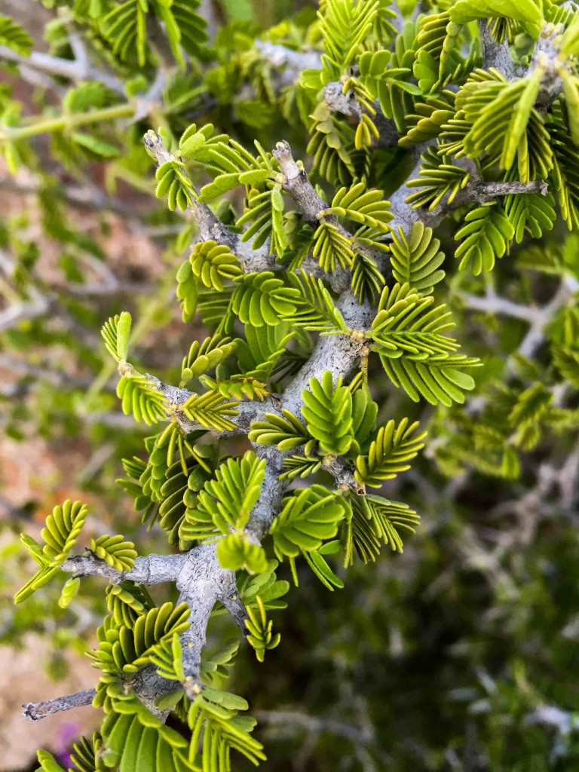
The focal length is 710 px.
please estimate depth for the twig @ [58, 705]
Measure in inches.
4.1 in
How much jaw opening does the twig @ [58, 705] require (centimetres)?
0.2 cm
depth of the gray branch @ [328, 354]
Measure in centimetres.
11.9 cm
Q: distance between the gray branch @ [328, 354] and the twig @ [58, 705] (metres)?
0.068 m
